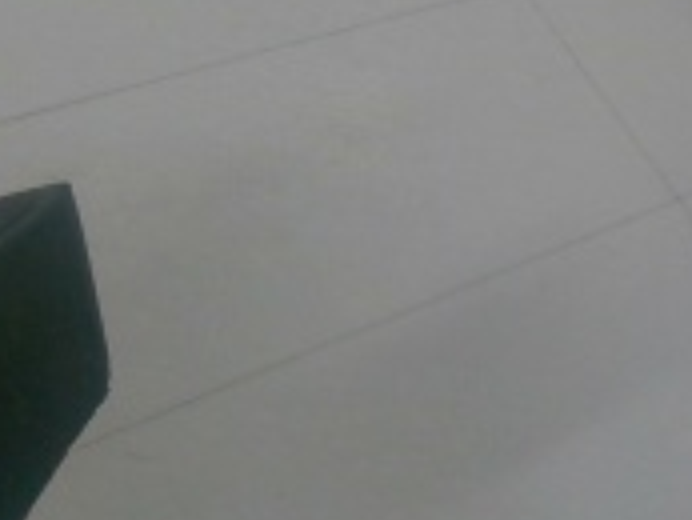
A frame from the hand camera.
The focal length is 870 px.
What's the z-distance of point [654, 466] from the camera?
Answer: Roughly 20cm
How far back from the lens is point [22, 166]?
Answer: Roughly 24cm
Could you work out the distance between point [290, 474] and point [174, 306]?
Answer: Roughly 5cm
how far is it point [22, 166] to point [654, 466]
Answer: Roughly 18cm
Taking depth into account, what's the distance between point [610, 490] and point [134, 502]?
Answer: Roughly 11cm
